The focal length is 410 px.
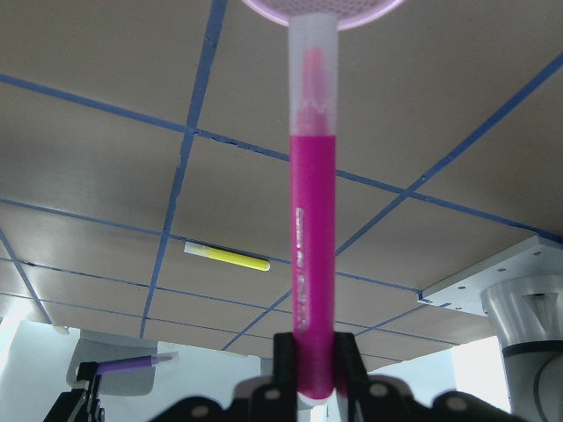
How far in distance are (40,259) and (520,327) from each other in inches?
30.29

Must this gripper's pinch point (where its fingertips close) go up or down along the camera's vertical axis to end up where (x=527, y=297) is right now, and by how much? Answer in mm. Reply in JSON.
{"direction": "down", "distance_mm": 66}

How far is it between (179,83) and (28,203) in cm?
33.0

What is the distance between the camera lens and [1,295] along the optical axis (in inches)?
35.42

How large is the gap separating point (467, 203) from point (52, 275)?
72.5 centimetres

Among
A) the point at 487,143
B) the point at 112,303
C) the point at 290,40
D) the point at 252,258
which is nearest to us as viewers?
the point at 290,40

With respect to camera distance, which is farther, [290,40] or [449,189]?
[449,189]

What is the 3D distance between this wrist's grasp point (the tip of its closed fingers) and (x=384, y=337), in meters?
0.87

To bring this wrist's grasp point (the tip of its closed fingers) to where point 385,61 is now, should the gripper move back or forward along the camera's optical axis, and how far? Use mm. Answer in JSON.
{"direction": "forward", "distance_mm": 140}

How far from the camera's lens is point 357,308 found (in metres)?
0.80

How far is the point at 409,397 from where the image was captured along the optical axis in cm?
11.4

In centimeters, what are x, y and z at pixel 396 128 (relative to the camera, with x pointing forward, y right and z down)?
(36.0, 9.7, -7.0)

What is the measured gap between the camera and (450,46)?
0.936ft

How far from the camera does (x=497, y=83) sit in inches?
12.22

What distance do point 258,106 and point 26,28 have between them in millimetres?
181

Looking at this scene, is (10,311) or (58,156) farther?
(10,311)

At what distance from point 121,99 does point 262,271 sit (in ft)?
1.27

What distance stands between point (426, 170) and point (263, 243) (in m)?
0.26

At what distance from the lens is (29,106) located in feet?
1.21

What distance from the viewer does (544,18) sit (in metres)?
0.26

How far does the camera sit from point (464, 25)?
27.1 cm

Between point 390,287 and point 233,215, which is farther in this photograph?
point 390,287

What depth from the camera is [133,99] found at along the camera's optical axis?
1.158ft

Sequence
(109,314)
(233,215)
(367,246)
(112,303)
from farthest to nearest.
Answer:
1. (109,314)
2. (112,303)
3. (367,246)
4. (233,215)

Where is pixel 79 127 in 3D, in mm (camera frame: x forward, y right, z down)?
(389, -198, -78)

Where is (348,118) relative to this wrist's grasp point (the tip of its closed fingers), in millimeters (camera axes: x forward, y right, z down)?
(194, 43, -138)

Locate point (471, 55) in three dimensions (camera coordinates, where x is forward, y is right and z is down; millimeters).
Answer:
(291, 133, -110)
